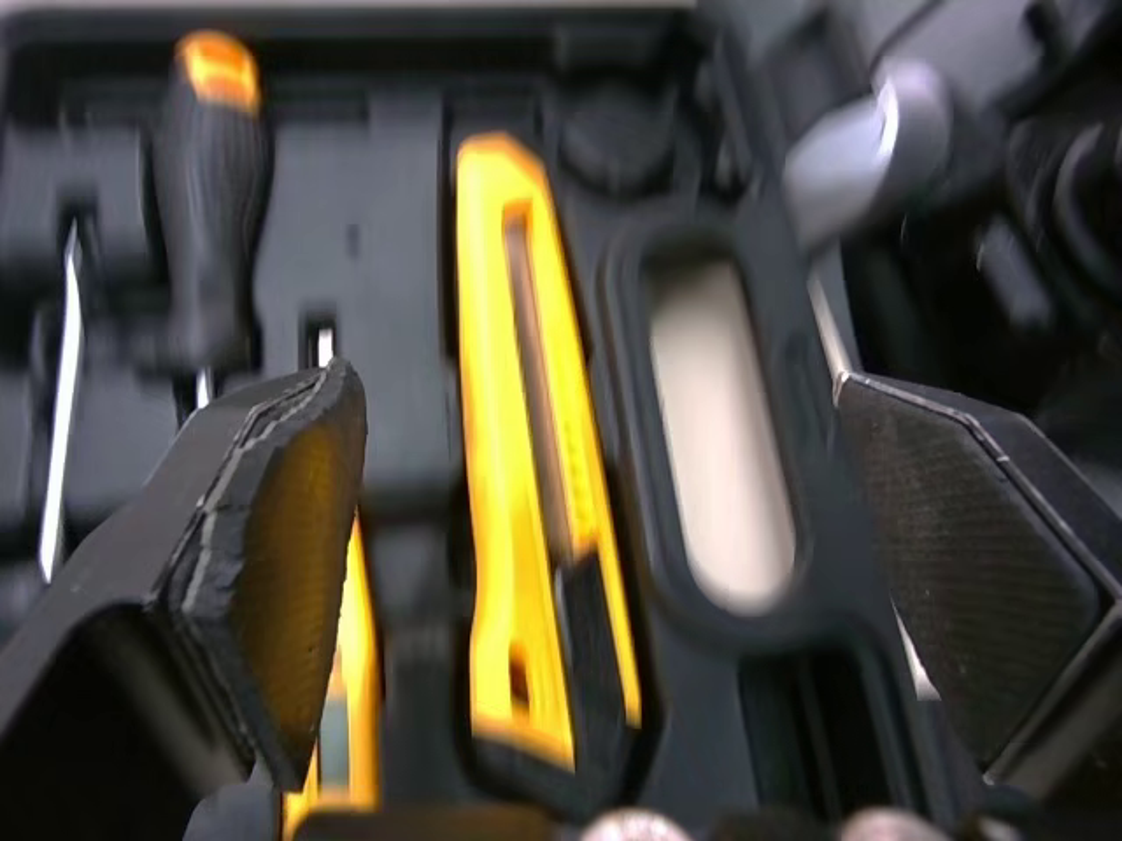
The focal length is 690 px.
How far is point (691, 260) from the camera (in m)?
0.188
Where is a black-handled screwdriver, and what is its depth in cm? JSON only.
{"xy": [213, 162], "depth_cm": 17.4}
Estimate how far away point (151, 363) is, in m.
0.164
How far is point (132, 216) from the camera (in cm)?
17.3
